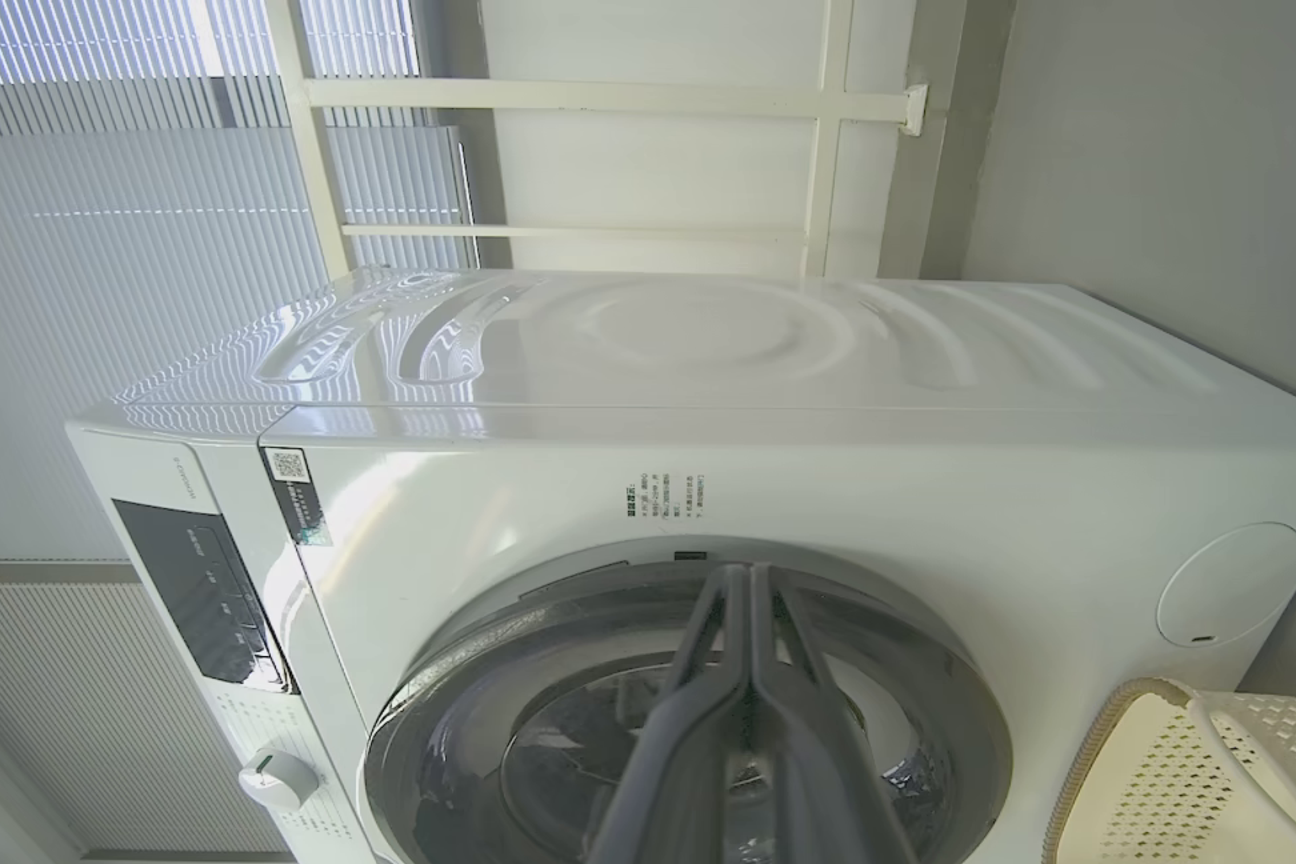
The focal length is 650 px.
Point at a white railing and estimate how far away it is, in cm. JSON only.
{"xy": [459, 98], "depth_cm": 83.0}
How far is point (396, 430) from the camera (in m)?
0.347
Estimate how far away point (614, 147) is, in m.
1.013
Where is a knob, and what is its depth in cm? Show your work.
Position in the image: (276, 778)
Edge pixels: (252, 758), (303, 801)
Size in the image = sqrt((303 - 252)**2 + (801 - 758)**2) = 67 px
Physical size ~ 4.6 cm
Distance = focal length * physical size / size in the image = 650 * 4.6 / 67 = 44.6 cm
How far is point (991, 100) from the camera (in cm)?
95.6
